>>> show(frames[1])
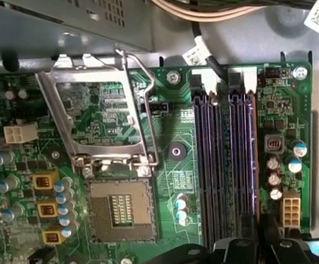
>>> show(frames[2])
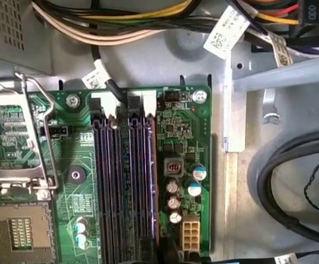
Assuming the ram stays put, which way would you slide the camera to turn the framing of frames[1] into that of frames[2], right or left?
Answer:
right
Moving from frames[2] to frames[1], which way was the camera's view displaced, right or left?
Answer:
left
